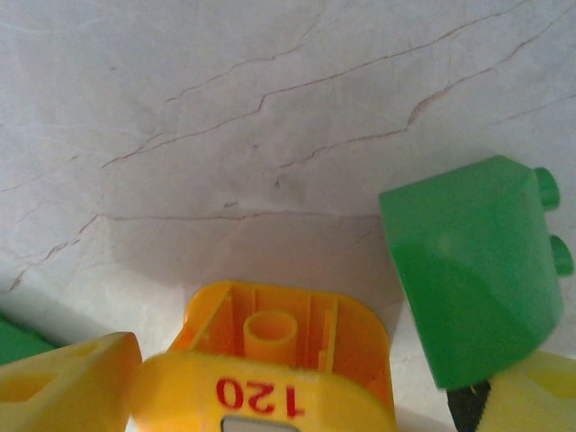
Sliding the orange brick at (288, 355) over to the green brick at (468, 271) would move it in the image in this vertical direction: up.
If the green brick at (468, 271) were picked up and set down at the orange brick at (288, 355), it would have traveled across the image to the left.
